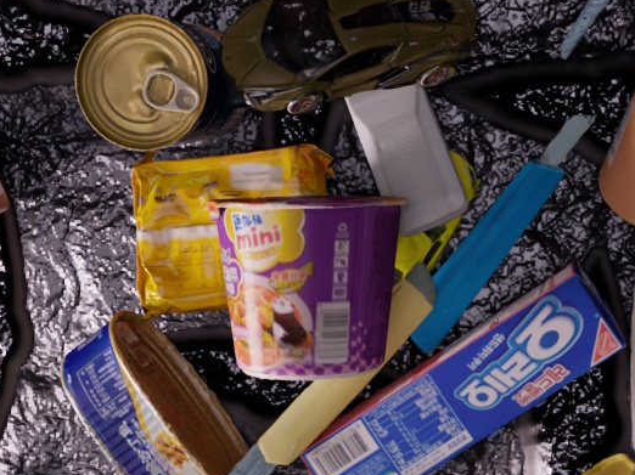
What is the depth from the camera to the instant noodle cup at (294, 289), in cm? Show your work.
Edges: (209, 206), (402, 204)
Real size across the view ≈ 10.9 cm
Size in the image = √((402 - 209)² + (206 - 204)²) = 193 px
Focal length ≈ 1120 px
Distance from the camera = focal length × real size / size in the image = 1120 × 10.9 / 193 = 63.3 cm
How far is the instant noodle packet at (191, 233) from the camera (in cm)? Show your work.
Edges: (131, 171), (332, 171)
Real size across the view ≈ 12.8 cm
Size in the image = 332 - 131 = 201 px
Distance from the camera = focal length × real size / size in the image = 1120 × 12.8 / 201 = 71.3 cm
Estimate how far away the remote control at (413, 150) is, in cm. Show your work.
Edges: (379, 89), (432, 228)
Real size across the view ≈ 9.1 cm
Size in the image = √((432 - 379)² + (228 - 89)²) = 149 px
Distance from the camera = focal length × real size / size in the image = 1120 × 9.1 / 149 = 68.4 cm
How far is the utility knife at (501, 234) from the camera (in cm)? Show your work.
Edges: (581, 115), (412, 342)
Real size across the view ≈ 17.6 cm
Size in the image = √((581 - 412)² + (342 - 115)²) = 283 px
Distance from the camera = focal length × real size / size in the image = 1120 × 17.6 / 283 = 69.7 cm
